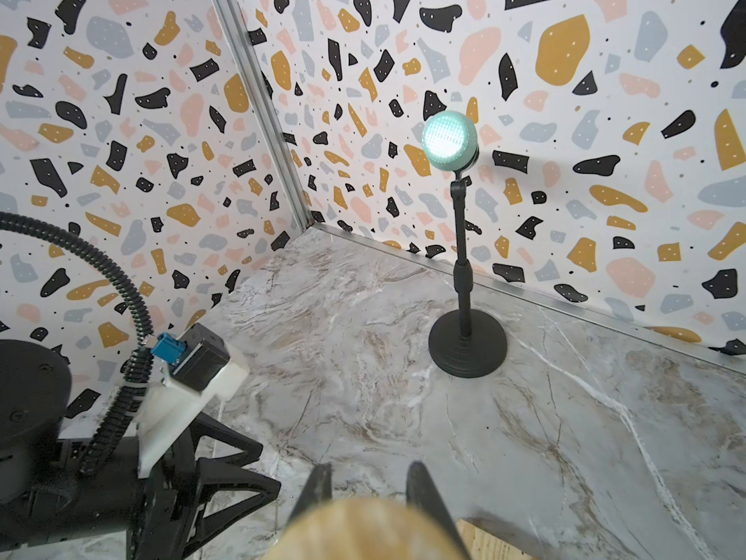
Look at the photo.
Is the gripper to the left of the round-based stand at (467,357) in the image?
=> yes
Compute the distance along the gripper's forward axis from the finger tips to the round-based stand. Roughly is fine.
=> 35 centimetres
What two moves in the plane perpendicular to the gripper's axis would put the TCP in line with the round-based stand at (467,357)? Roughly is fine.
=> 14 centimetres to the right / 24 centimetres down
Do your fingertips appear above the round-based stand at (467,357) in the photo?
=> no
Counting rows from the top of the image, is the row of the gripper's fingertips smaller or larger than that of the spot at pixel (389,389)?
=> larger
